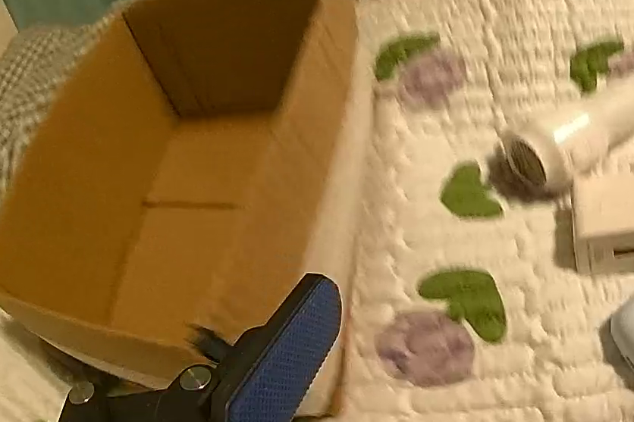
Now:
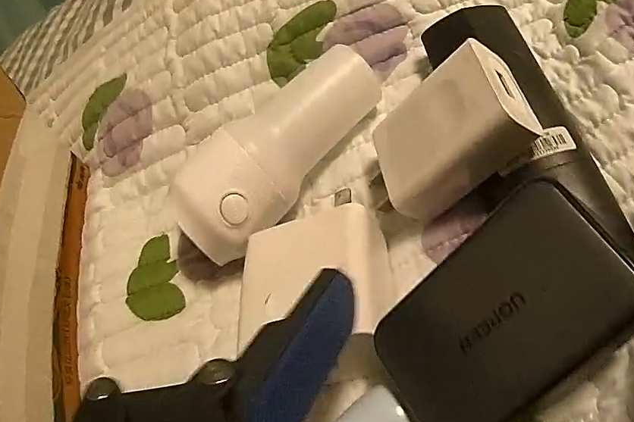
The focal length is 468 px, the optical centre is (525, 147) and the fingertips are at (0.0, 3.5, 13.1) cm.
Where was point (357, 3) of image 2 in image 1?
out of view
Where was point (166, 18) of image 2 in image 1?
[483, 7]
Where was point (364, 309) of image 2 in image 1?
out of view
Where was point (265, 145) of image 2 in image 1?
[598, 122]
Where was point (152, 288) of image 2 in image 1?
[466, 195]
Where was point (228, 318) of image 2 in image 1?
[542, 227]
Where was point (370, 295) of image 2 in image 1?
out of view
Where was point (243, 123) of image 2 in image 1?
[566, 103]
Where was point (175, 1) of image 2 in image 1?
out of view
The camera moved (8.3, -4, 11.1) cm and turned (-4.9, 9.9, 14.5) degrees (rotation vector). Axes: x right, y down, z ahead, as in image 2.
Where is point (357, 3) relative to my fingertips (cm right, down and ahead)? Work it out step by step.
Match in image 1: out of view, so can't triangulate
Depth: about 21.1 cm
Right of the camera: about -8.2 cm
Down from the camera: about -7.1 cm
Offset = (right, down, depth) - fingertips = (-8.2, -7.1, 21.1) - (0.0, 3.5, 13.1) = (-8.2, -10.6, 8.0) cm
Would closing now pinch that exact spot? no
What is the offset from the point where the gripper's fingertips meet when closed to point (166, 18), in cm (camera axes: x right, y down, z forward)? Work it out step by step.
Match in image 1: (483, 7)
Lens distortion: too large to triangulate
Depth: about 19.1 cm
Right of the camera: about -19.5 cm
Down from the camera: about -7.0 cm
Offset = (right, down, depth) - fingertips = (-19.5, -7.0, 19.1) - (0.0, 3.5, 13.1) = (-19.5, -10.5, 6.0) cm
Would closing now pinch that exact spot? no
